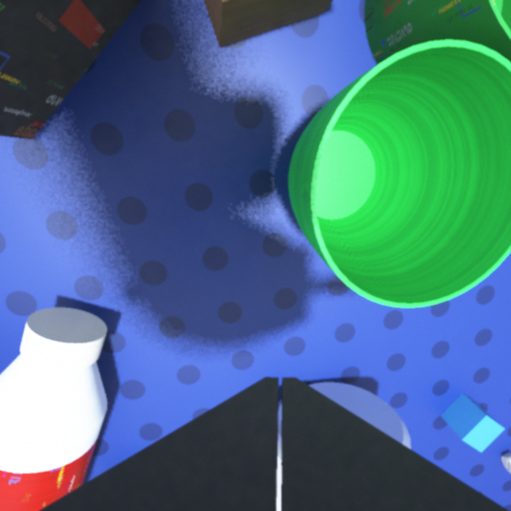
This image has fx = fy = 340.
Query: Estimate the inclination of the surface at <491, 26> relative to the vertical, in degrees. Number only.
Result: 3
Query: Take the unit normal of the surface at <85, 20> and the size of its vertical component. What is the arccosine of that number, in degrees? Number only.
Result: 90
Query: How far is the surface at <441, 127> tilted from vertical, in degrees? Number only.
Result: 9
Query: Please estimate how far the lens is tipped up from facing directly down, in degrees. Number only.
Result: 17
